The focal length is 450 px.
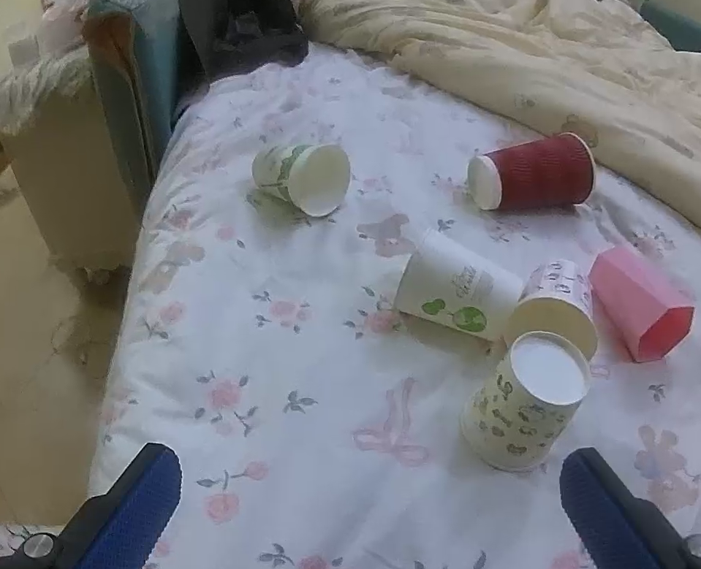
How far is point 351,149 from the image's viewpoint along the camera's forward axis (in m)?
0.538

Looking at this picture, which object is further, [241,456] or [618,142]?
[618,142]

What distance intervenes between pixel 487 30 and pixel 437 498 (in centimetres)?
84.4

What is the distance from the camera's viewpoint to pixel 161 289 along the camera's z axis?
1.117 feet

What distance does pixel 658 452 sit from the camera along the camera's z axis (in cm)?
26.0

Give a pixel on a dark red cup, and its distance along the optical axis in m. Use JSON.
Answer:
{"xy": [535, 171], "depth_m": 0.441}

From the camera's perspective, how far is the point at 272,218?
0.430 metres

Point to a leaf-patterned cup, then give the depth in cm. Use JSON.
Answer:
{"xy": [524, 408], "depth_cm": 23.2}

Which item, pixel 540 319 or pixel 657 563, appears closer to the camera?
pixel 657 563

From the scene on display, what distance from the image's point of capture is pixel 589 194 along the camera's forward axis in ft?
1.503

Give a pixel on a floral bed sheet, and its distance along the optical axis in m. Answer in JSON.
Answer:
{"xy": [294, 437], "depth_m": 0.267}

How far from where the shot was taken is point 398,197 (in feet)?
1.547

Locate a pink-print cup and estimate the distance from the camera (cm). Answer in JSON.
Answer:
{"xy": [557, 310], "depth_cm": 28.7}

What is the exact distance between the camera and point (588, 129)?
0.535 metres

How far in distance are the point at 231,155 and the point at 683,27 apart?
1494mm

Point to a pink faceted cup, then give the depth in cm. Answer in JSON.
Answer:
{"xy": [645, 302], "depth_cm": 30.8}

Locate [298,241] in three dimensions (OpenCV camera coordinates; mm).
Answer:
(-48, -40, 413)

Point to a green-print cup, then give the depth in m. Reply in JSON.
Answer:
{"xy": [302, 178], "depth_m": 0.415}

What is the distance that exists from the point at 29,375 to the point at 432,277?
1.004 m

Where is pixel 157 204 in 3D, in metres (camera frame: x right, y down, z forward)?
(-0.207, -0.089, 0.449)

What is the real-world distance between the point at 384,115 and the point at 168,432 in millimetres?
519

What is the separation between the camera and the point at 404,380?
30.7 cm

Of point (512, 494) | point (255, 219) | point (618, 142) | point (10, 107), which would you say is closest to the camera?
point (512, 494)
